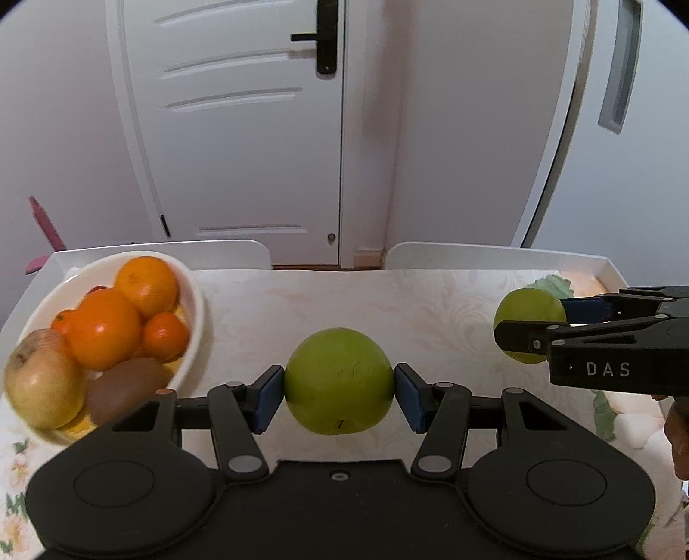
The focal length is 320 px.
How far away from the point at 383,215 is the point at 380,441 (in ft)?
3.746

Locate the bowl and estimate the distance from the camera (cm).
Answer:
[192,332], 20.5 cm

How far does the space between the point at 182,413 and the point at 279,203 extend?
1.183m

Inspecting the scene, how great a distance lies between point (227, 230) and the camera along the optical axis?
1.268m

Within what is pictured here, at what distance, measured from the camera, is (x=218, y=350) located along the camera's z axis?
0.235 m

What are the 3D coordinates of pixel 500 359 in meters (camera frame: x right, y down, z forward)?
(0.129, 0.048, 0.234)

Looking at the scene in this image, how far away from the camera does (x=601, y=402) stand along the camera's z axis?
198mm

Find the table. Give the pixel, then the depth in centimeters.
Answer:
(388, 302), 27.2 centimeters

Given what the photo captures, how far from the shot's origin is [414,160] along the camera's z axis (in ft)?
2.717

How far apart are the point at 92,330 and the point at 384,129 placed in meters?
1.054

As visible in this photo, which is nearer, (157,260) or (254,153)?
(157,260)

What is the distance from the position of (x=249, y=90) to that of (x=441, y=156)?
0.682m

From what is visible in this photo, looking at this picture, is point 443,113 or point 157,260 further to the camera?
point 443,113

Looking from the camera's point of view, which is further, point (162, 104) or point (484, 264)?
point (162, 104)

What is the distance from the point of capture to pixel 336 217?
1.245 metres

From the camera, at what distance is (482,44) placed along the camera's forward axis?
338mm

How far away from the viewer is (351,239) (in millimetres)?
1321

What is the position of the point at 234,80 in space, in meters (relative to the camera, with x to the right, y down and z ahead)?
(-0.344, -0.712, 0.829)

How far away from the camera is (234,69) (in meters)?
0.801
